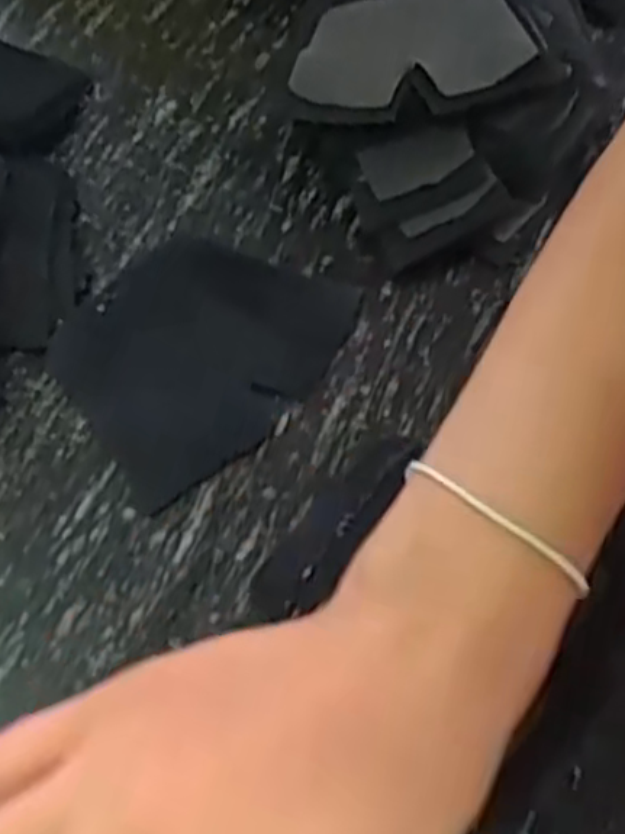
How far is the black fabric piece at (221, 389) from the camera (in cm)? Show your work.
Edge pixels: (108, 454), (357, 289)
Actual span ≈ 10.1 cm
Span in pixels = √((357 − 108)² + (454 − 289)²) = 299 px
Focal length ≈ 1000 px
Distance = focal length × actual span ÷ span in pixels = 1000 × 10.1 ÷ 299 = 33.8 cm
